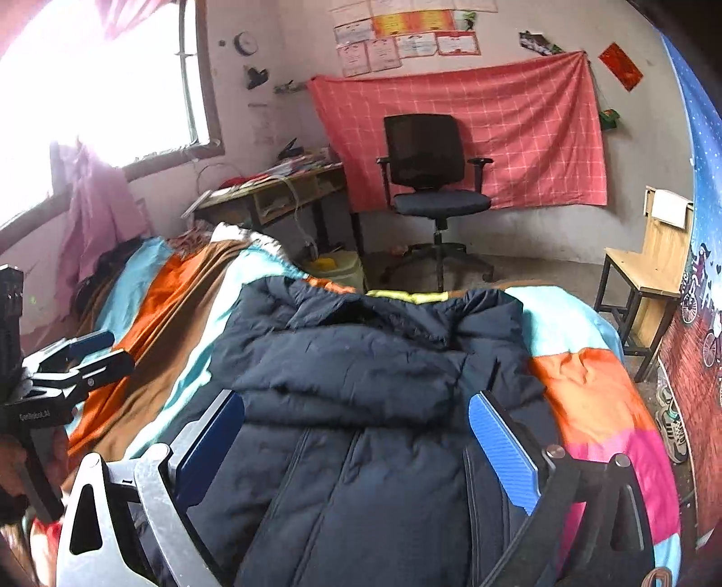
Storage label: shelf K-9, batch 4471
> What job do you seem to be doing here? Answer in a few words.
Probably folding a garment
> Of the spot at pixel (397, 335) and the red cloth at (474, 127), which is a longer way from the camera? Use a full sentence.
Of the spot at pixel (397, 335) and the red cloth at (474, 127), the more remote from the camera is the red cloth at (474, 127).
> How far into the scene is the spot at pixel (520, 104), counting from the camera? (Unit: inches) Use a full sentence.
The spot at pixel (520, 104) appears at a camera distance of 42.6 inches.
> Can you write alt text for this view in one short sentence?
A dark padded jacket lies on a colorful striped bed in front of an open gripper, with an office chair behind.
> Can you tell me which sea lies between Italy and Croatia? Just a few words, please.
The Adriatic Sea
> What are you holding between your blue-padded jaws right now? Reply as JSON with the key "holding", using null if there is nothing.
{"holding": null}
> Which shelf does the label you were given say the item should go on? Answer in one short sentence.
The label says it should go on shelf K-9.
